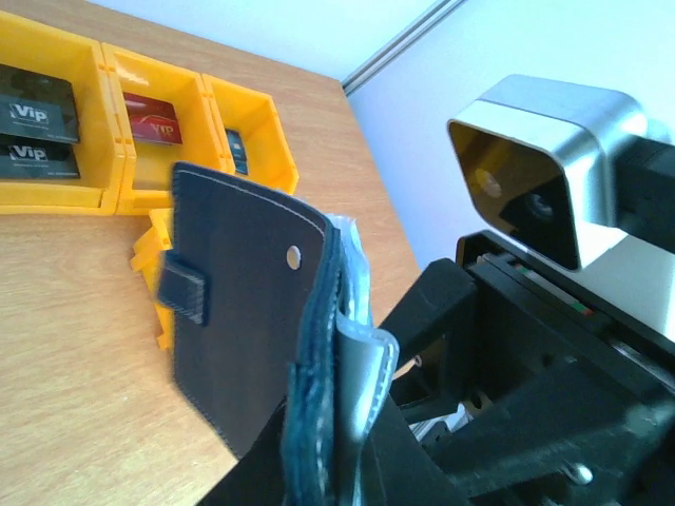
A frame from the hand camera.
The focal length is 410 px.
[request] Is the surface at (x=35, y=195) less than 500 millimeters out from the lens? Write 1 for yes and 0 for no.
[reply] 1
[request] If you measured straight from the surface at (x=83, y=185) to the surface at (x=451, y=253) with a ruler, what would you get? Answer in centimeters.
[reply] 70.1 centimeters
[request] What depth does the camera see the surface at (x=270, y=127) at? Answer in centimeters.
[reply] 61.0 centimeters
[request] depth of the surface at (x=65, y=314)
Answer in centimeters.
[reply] 38.5 centimeters
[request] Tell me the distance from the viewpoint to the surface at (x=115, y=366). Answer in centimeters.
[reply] 39.9 centimeters
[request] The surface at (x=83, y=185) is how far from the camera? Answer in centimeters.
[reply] 43.8 centimeters
